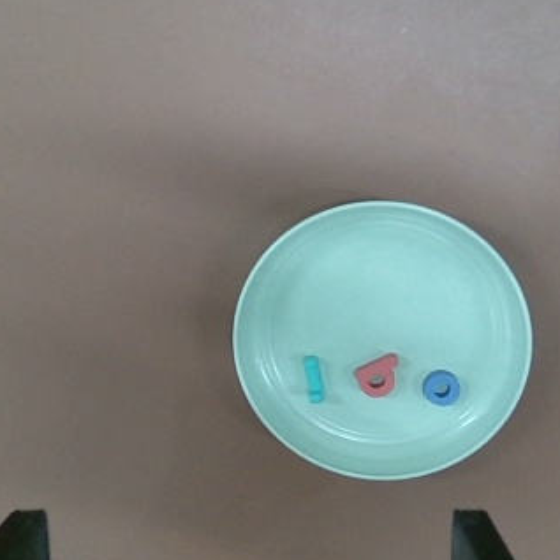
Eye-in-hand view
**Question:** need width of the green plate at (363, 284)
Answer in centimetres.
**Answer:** About 19.8 cm across.

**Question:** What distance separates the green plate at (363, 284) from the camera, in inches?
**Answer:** It's 18.5 in away.

